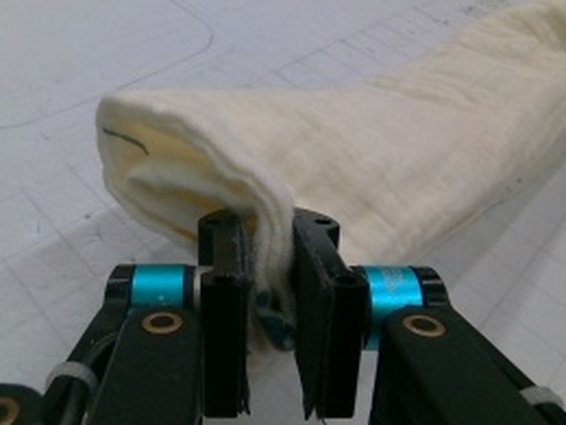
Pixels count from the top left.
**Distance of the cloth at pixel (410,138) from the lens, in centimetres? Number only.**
18.7

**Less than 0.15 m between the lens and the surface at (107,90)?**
no

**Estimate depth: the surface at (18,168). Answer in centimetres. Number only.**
17.0

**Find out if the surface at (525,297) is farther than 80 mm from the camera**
yes

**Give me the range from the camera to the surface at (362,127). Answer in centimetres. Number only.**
18.3

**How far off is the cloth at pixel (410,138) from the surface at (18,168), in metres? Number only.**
0.150

